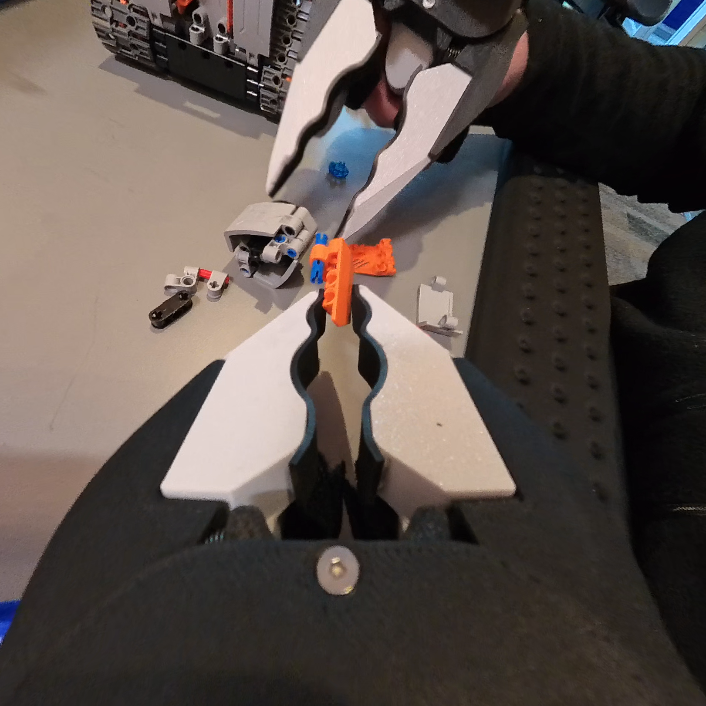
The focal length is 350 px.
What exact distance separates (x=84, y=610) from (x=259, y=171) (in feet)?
0.819

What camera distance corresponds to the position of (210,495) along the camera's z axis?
0.064 m

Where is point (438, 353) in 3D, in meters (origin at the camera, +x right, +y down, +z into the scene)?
(0.023, -0.001, 0.098)

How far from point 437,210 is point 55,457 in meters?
0.279

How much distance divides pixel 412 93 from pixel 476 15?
4.1 cm

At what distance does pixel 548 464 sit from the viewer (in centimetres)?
7.1

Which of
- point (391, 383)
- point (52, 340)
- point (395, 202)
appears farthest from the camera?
point (395, 202)

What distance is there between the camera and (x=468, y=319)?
0.777 ft

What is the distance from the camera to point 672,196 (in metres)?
0.327

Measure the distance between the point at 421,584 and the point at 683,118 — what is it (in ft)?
1.362

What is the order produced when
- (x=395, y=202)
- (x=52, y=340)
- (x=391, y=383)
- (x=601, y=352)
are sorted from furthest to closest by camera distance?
(x=395, y=202)
(x=601, y=352)
(x=52, y=340)
(x=391, y=383)

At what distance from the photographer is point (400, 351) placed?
0.321ft

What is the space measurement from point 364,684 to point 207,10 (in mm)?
328

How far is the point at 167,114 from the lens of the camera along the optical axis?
0.232 m

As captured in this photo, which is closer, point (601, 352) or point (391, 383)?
point (391, 383)

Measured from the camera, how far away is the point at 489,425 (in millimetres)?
78

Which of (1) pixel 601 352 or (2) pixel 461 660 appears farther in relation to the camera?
(1) pixel 601 352

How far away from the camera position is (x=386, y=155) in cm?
17.3

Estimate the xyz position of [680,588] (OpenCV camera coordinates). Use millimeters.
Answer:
(141, 100, 165)

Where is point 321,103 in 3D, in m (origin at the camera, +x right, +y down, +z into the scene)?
(-0.016, -0.127, 0.166)

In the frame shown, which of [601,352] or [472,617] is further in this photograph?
[601,352]

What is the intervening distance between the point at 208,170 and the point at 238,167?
0.068 ft

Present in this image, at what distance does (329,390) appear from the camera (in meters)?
0.187
